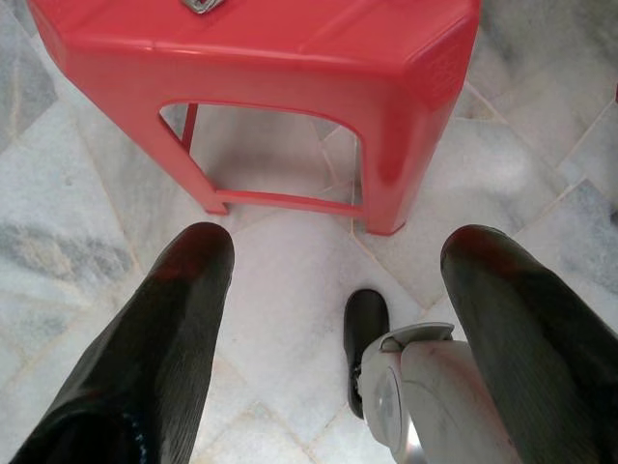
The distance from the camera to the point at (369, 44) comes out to 0.21 meters.
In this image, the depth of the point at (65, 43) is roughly 0.23 meters.
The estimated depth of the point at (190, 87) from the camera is 0.24 meters.
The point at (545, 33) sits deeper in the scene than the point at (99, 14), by 0.43 meters.
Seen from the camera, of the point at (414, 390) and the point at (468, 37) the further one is the point at (414, 390).
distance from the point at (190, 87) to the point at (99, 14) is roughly 0.06 meters
